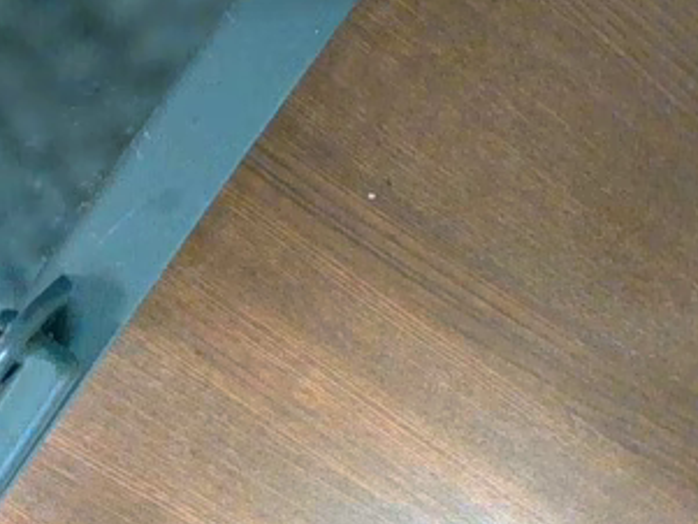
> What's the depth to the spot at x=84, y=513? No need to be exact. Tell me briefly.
The camera is separated from the spot at x=84, y=513 by 41 centimeters.
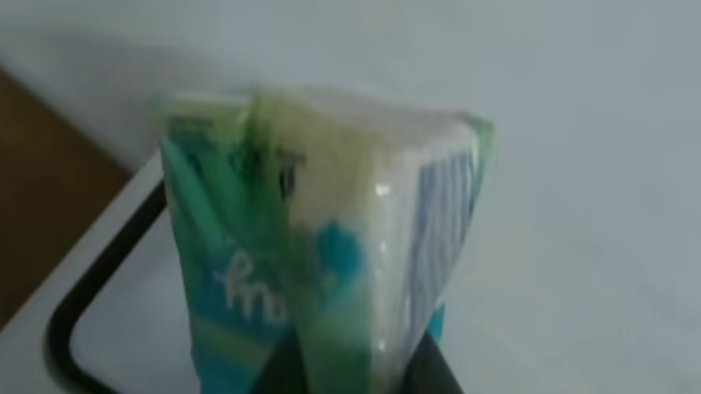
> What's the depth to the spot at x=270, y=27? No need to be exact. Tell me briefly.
The camera is separated from the spot at x=270, y=27 by 23 centimeters.
